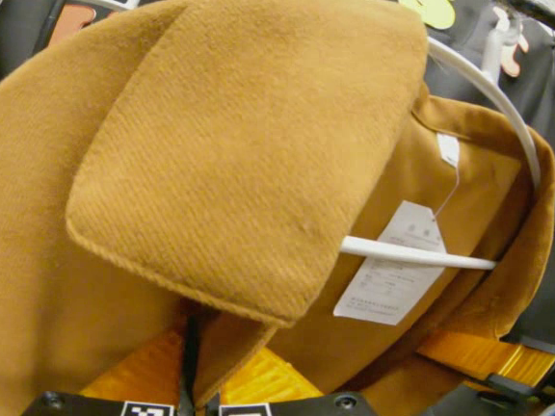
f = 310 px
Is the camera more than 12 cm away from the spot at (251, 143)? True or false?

false

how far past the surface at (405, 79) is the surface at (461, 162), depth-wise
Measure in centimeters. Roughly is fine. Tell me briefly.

Looks like 8 cm.

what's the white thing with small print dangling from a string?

it's a paper tag attached to the clothing.

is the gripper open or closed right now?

looks open, at least partly

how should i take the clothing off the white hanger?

support the hanger and ease the fabric off gently so you don't stretch it or tug on the tag.

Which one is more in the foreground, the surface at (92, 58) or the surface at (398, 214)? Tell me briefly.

The nearer one is the surface at (92, 58).

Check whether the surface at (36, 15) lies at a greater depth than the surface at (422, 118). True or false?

true

